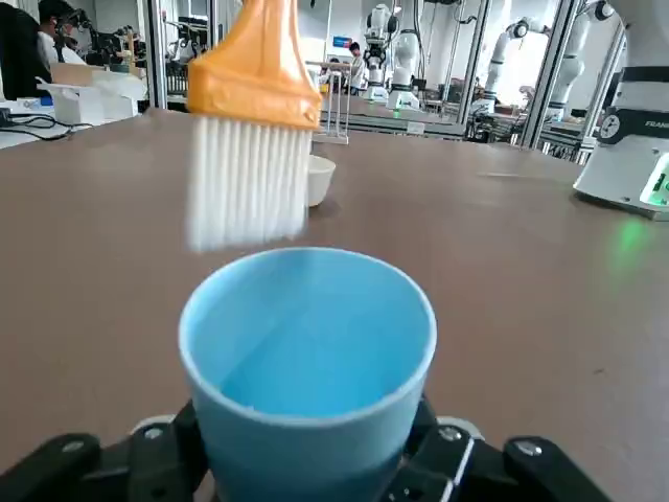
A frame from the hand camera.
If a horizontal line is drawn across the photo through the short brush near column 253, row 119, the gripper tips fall below it.
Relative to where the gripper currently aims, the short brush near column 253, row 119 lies 1 inch left and 4 inches up.
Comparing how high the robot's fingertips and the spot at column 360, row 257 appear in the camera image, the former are lower.
